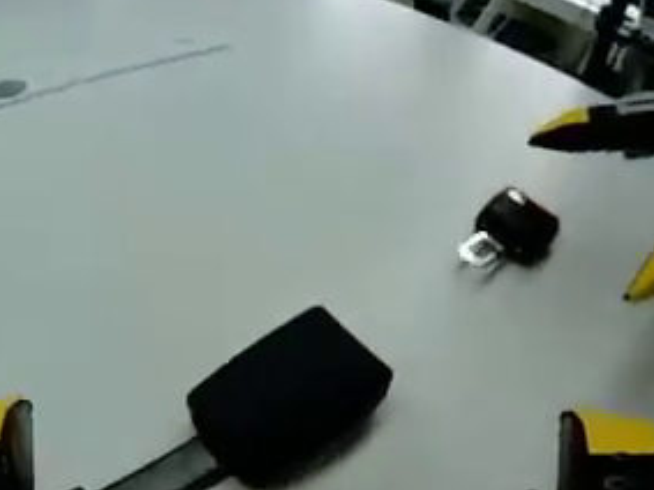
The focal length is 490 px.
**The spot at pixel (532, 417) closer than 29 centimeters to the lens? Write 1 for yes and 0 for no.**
1

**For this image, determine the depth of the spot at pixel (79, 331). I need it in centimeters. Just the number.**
21.9

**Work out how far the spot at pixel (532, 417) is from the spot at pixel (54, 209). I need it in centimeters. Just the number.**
30.5

